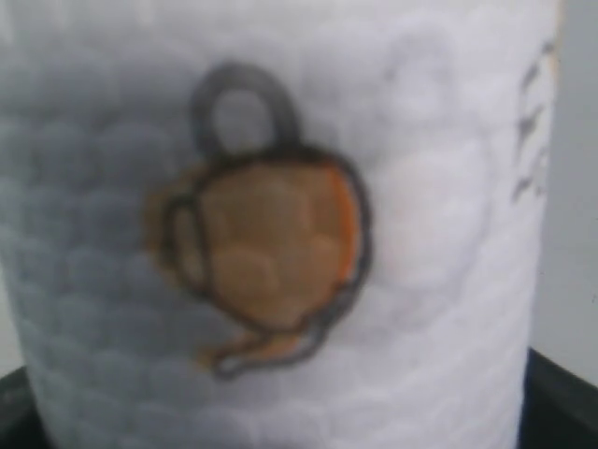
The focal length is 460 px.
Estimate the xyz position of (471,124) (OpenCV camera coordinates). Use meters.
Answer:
(0.021, -0.010, 0.056)

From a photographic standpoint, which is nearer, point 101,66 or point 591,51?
point 101,66

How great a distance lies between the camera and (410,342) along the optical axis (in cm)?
6.0

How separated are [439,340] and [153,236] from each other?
0.129 feet

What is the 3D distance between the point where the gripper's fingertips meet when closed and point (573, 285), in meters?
0.314

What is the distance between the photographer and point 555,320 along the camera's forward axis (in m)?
0.374

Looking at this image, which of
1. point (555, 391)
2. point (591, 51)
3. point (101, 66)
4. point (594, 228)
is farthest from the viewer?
point (594, 228)

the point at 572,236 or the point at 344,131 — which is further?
the point at 572,236

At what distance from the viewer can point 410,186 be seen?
55mm

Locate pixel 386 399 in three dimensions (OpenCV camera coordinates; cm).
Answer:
(1.2, 2.6, 6.1)

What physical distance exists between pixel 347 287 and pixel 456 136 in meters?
0.023

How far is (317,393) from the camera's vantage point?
5.9cm

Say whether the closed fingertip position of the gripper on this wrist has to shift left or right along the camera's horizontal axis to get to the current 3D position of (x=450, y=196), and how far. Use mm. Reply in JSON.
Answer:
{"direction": "right", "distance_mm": 20}

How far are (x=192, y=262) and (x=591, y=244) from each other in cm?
35.5

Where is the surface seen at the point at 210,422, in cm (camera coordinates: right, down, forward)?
(-1.2, 2.9, 6.3)

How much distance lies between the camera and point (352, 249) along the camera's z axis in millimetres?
56

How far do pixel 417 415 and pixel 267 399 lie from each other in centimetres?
2.1

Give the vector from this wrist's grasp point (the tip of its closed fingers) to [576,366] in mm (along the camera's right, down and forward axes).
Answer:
(222, 96, 249)

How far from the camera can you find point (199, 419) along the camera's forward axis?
6.0cm

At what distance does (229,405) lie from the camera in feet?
0.196

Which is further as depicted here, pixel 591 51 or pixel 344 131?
pixel 591 51

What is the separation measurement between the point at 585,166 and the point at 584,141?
1.7 centimetres

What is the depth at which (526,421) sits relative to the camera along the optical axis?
0.246 feet

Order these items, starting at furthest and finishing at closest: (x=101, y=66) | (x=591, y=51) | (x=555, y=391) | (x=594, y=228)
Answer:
(x=594, y=228) > (x=591, y=51) > (x=555, y=391) > (x=101, y=66)

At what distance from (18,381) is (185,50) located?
5.6 cm

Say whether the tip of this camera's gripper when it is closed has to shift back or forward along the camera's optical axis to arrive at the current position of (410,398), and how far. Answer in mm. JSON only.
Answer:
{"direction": "back", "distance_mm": 58}

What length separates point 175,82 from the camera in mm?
50
